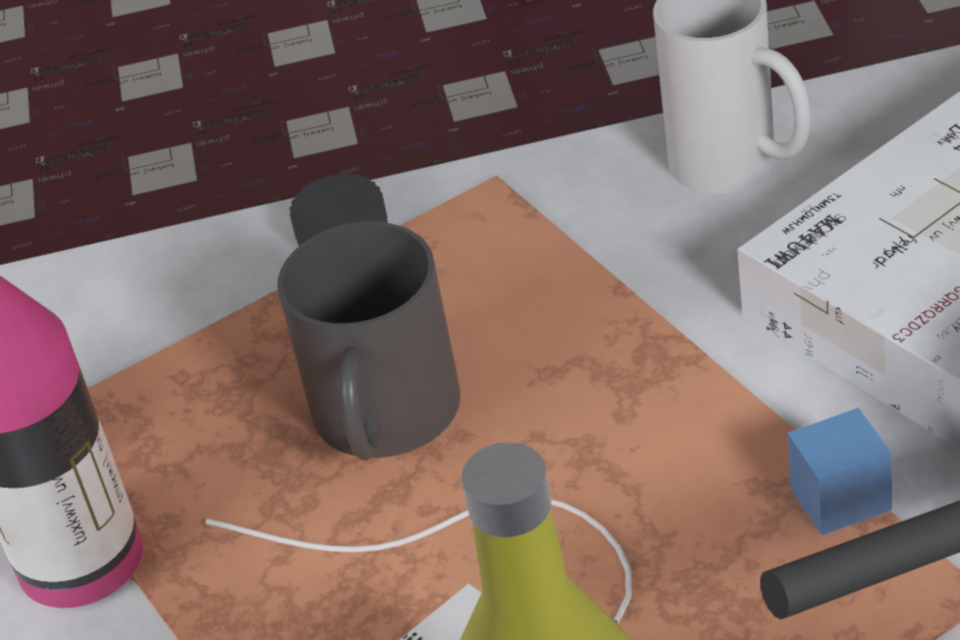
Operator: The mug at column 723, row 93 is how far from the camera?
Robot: 1.27 m.
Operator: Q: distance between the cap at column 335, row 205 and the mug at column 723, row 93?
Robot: 0.25 m.
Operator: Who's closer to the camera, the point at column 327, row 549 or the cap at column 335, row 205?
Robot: The point at column 327, row 549.
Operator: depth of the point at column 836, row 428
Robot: 1.11 m.
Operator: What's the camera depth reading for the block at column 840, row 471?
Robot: 1.08 m.
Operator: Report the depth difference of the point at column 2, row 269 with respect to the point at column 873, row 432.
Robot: 0.27 m.
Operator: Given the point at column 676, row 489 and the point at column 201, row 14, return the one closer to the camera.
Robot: The point at column 676, row 489.
